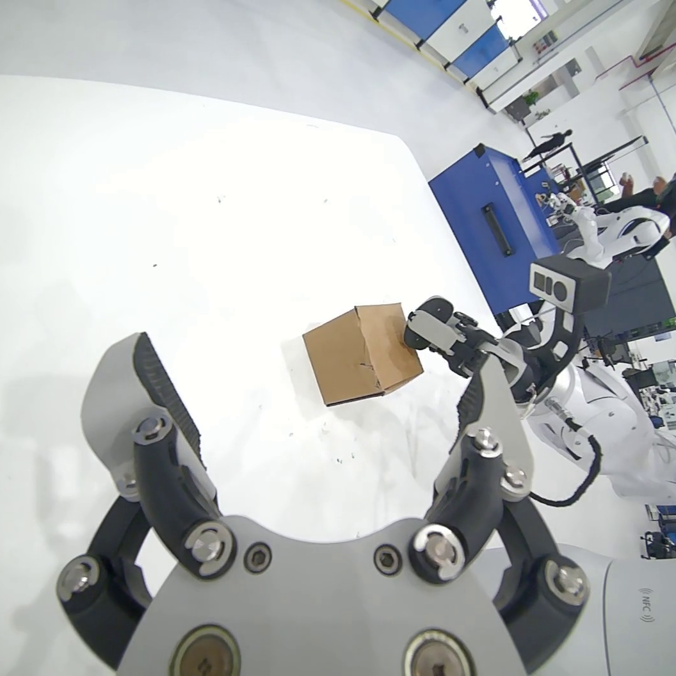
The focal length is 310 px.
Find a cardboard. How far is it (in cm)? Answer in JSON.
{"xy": [358, 353], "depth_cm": 28.9}
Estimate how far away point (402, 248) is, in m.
0.560
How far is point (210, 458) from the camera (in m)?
0.238
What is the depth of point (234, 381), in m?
0.270
